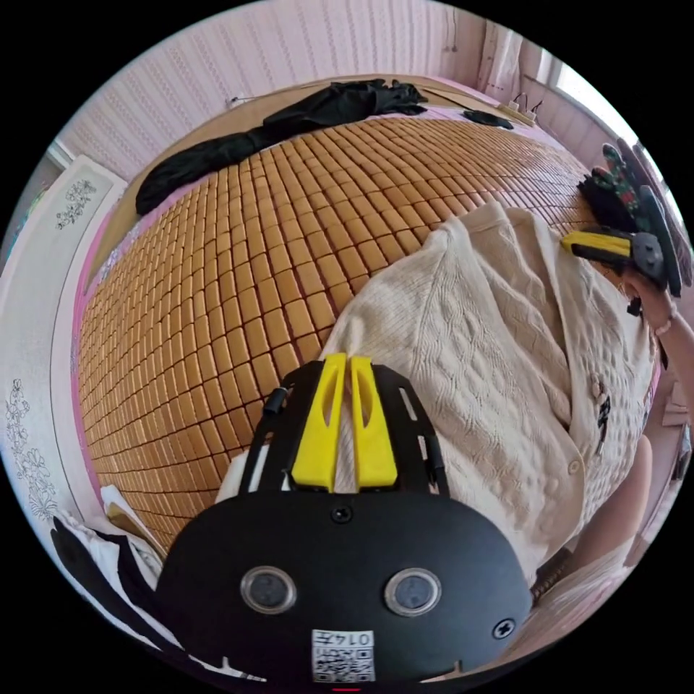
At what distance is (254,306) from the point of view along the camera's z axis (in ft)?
0.847

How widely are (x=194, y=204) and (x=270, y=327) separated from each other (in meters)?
0.437

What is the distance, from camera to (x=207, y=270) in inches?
11.02

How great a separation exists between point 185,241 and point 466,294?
52.6 centimetres

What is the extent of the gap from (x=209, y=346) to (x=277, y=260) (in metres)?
0.160

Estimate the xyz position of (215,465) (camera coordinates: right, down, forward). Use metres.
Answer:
(-0.193, 0.162, 0.227)

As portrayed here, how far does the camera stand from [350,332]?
9.13 inches

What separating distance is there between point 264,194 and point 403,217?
0.274 meters

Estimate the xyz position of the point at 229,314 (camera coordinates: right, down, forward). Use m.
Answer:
(-0.174, -0.054, 0.260)

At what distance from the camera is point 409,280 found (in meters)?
0.238

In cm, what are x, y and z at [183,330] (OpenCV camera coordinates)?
(-27.3, -3.7, 26.4)

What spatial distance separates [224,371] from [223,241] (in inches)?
9.24

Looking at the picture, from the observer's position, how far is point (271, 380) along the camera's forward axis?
239mm

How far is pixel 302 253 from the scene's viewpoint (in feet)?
0.888

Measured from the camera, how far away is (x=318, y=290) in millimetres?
258

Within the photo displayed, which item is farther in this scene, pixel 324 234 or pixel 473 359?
pixel 324 234

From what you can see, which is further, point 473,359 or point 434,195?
point 434,195

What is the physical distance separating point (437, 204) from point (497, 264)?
144mm

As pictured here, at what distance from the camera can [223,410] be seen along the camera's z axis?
0.239m

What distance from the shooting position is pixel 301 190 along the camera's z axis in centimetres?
30.1
